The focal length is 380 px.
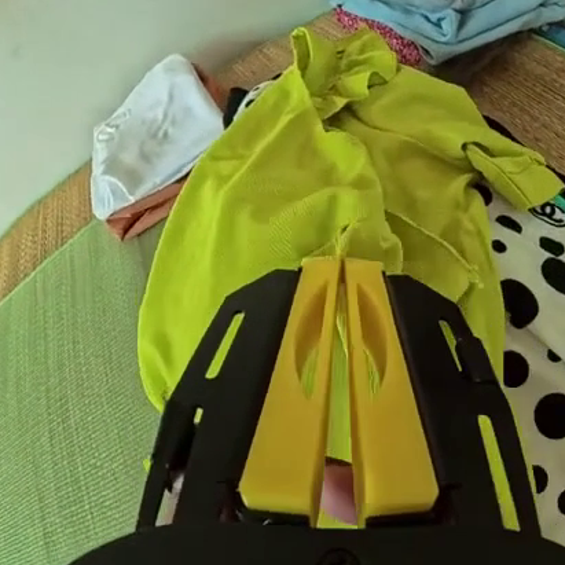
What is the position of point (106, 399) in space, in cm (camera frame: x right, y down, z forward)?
(-24.9, 16.1, 50.0)

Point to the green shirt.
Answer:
[322,206]

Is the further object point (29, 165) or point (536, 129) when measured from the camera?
point (29, 165)

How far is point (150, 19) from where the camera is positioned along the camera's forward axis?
719mm

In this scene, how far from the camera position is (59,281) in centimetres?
69.2

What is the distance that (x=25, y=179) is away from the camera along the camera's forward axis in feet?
2.822

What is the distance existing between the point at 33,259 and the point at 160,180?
432mm

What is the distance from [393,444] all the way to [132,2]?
952mm

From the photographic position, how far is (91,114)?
2.696ft

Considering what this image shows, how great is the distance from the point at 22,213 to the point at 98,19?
0.532 meters

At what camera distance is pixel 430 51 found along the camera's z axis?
0.425m

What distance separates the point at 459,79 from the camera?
48.9 cm

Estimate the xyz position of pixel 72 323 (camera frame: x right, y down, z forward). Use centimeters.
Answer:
(-36.3, 7.0, 61.3)

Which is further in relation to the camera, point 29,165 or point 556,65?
point 29,165

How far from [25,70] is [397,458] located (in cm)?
101.2

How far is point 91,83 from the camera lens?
2.534ft

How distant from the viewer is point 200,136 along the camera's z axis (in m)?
0.587

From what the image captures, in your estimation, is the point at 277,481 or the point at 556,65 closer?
the point at 277,481
